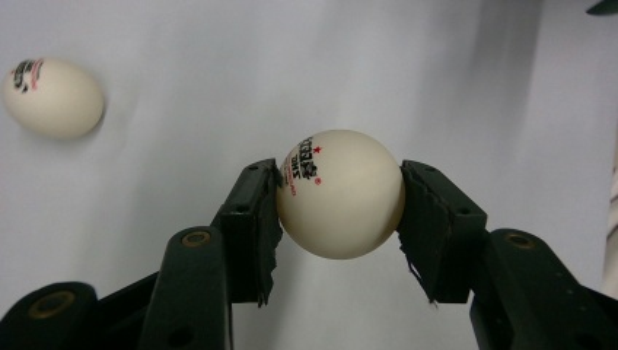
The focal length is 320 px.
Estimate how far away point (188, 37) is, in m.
0.19
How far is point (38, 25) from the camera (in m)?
0.18
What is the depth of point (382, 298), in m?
0.18
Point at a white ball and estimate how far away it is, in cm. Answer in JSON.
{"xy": [341, 191], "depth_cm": 7.9}
